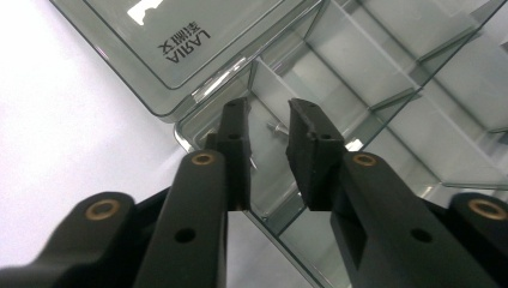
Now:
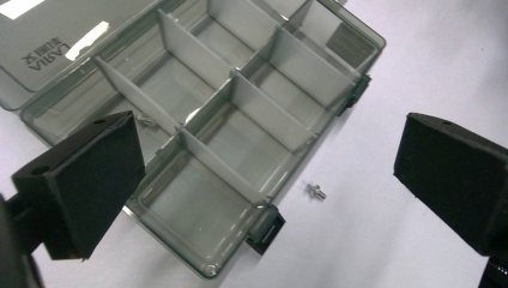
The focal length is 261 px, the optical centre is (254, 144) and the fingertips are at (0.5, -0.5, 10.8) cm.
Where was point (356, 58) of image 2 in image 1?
out of view
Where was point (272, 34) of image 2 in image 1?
[457, 35]
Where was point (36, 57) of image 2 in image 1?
[173, 45]
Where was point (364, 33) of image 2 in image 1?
out of view
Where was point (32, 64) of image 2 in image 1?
[170, 54]
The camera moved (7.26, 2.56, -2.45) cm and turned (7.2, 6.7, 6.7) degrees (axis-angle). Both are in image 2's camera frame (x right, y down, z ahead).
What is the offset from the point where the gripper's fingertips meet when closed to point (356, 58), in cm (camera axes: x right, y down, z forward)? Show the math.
Same point in image 1: out of view, so can't triangulate
Depth ~ 21.2 cm
Right of the camera = (x - centre x) * depth / focal length = (356 - 254) * 21.2 / 261 = 8.3 cm
Down from the camera = (y - centre y) * depth / focal length = (58 - 144) * 21.2 / 261 = -7.0 cm
Offset = (right, down, depth) - fingertips = (8.3, -7.0, 21.2) - (0.5, -0.5, 10.8) = (7.8, -6.5, 10.4) cm
Between the fingers? no
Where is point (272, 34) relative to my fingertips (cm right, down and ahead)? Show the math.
Same point in image 1: (457, 35)
Lens distortion: small
Without the rotation = (457, 35) rotated by (-7.2, -6.7, -6.7) degrees = (394, 60)
Shift in x = 394 - 272 = 122 px
Pixels from centre = 394 - 254 = 140 px
Depth = (focal length * move right - pixels from centre * move ahead) / shift = (261 * 7.26 - 140 * (-2.45)) / 122 = (1894.86 - (-343)) / 122 = 2237.86 / 122 = 18.3 cm
Right of the camera = (x - centre x) * depth / focal length = (272 - 254) * 18.3 / 261 = 1.3 cm
Down from the camera = (y - centre y) * depth / focal length = (34 - 144) * 18.3 / 261 = -7.7 cm
Offset = (right, down, depth) - fingertips = (1.3, -7.7, 18.3) - (0.5, -0.5, 10.8) = (0.8, -7.2, 7.5) cm
Between the fingers? no
